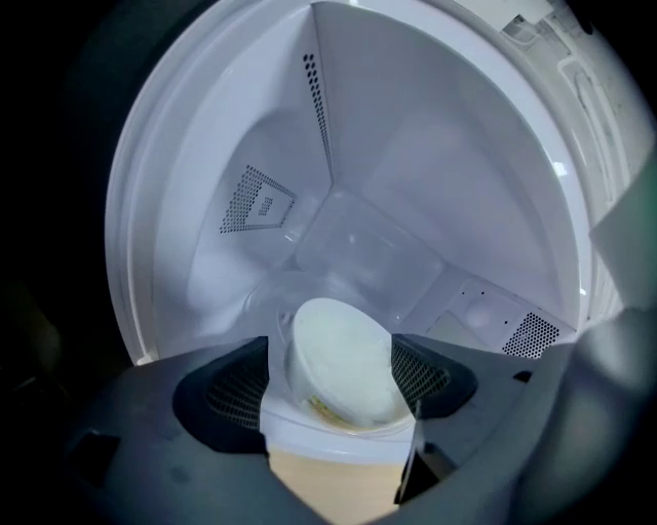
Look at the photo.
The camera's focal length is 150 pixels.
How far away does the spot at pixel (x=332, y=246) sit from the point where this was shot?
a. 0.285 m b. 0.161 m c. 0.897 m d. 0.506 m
a. 0.285 m
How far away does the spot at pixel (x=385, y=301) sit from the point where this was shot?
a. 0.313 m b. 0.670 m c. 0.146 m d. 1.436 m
a. 0.313 m
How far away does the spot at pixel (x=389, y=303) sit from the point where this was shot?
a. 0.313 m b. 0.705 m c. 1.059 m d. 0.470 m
a. 0.313 m
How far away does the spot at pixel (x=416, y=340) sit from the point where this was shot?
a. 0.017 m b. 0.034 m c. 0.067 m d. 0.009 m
c. 0.067 m
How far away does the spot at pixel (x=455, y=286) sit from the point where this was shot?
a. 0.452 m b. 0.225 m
b. 0.225 m
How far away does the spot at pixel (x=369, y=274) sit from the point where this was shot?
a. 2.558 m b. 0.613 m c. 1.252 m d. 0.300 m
d. 0.300 m
